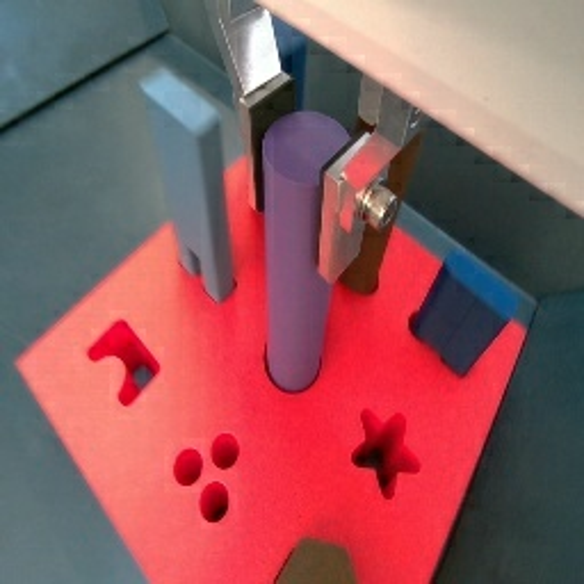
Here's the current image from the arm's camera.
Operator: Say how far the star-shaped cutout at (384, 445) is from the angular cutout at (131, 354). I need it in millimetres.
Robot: 178 millimetres.
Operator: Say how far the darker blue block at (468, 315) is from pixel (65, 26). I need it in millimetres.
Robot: 474 millimetres.
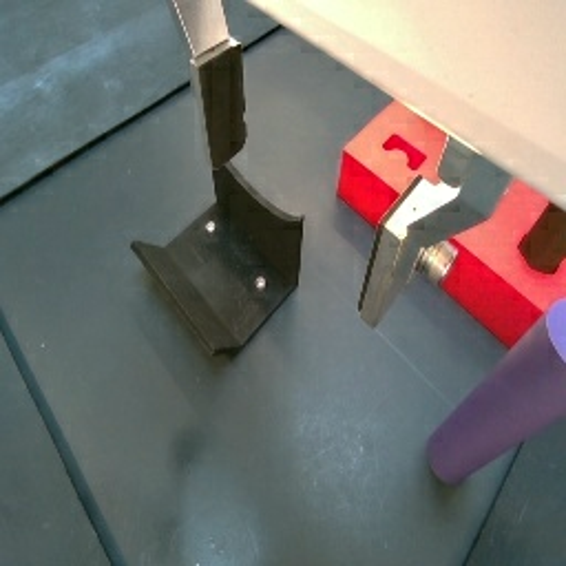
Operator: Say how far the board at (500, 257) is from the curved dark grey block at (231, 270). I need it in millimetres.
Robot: 246 millimetres.
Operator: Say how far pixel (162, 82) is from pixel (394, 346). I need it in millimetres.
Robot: 395 millimetres.
